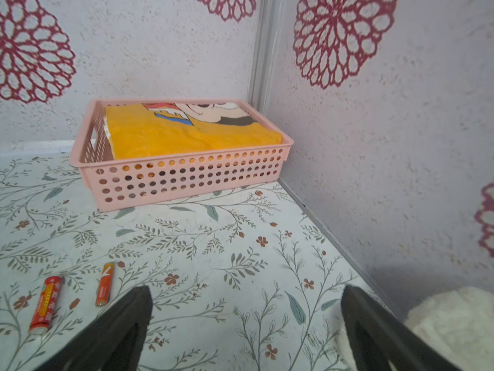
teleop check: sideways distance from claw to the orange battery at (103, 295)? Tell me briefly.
Roughly 14.7 cm left.

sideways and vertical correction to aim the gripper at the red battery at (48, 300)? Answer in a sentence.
Adjust 19.1 cm left and 9.6 cm down.

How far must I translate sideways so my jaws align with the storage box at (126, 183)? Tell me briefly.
Around 17.0 cm left.

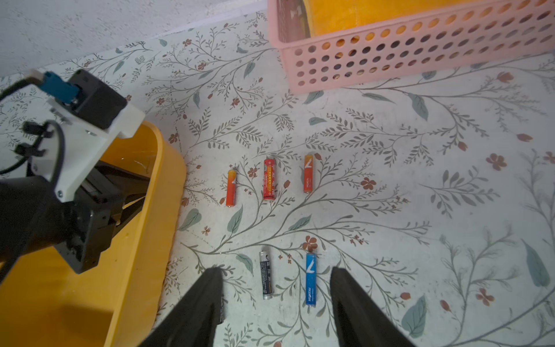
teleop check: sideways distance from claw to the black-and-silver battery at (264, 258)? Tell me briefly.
Roughly 1.2 cm left.

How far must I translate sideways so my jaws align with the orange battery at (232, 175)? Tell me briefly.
Around 5.7 cm left.

